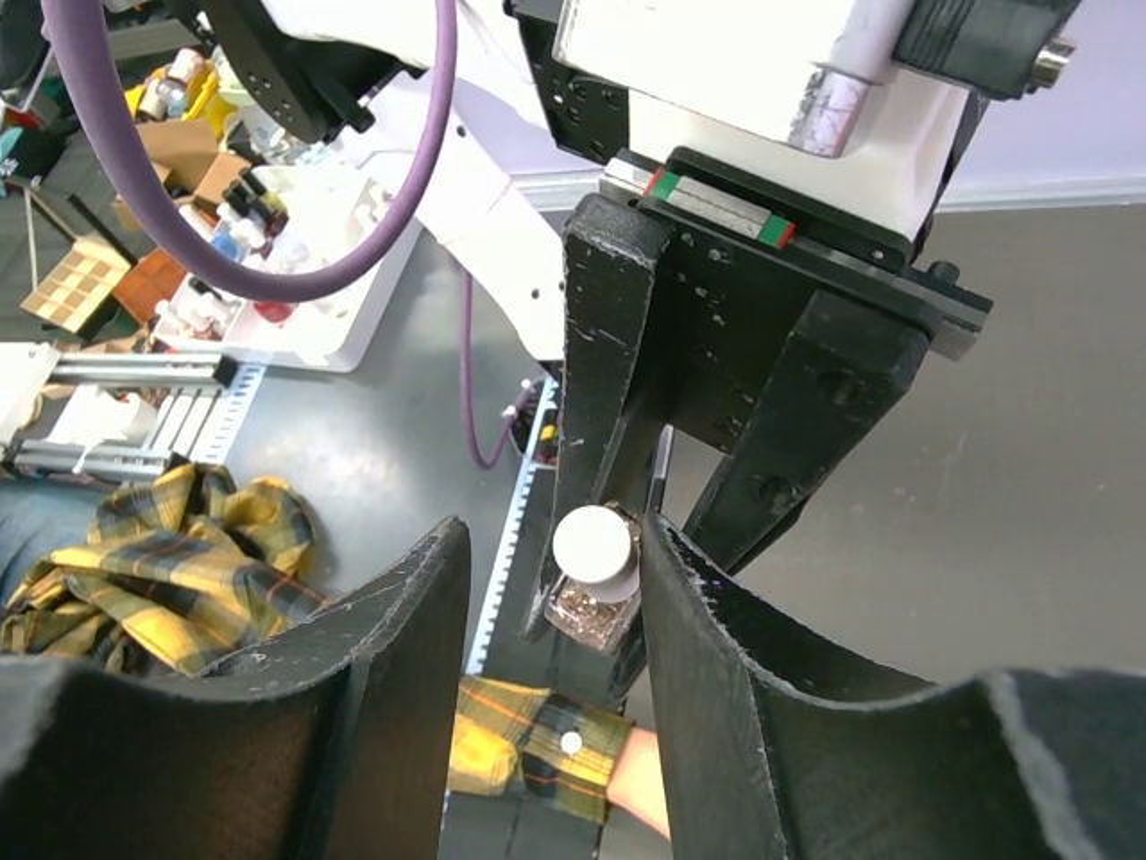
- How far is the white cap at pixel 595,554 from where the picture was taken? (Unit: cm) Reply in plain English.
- The white cap at pixel 595,554 lies at roughly 13.7 centimeters from the camera.
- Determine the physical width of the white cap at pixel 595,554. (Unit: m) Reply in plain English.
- Width-wise, the white cap at pixel 595,554 comes in at 0.015 meters.
